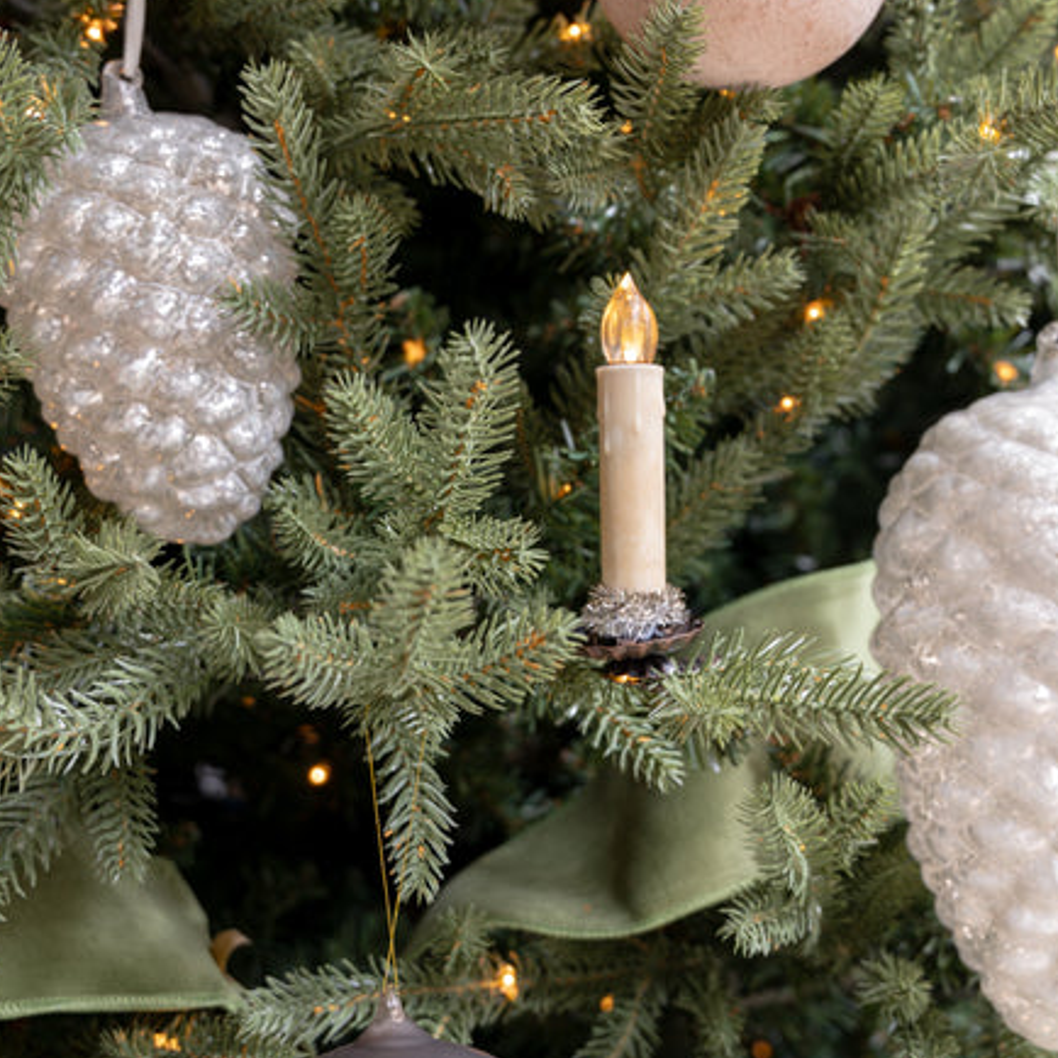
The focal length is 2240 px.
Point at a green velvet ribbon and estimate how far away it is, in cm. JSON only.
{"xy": [659, 827], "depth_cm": 55.8}
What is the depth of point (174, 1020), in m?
0.550
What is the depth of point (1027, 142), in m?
0.566
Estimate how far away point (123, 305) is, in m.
0.502
